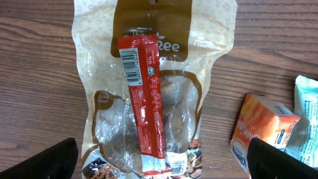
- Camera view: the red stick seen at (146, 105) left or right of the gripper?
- left
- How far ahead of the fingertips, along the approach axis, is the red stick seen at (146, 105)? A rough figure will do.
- 6cm
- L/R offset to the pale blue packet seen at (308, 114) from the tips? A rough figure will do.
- 15cm right
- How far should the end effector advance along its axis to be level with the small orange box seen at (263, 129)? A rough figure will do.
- 4cm
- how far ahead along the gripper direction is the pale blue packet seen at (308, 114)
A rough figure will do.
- 6cm
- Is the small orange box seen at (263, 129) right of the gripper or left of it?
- right
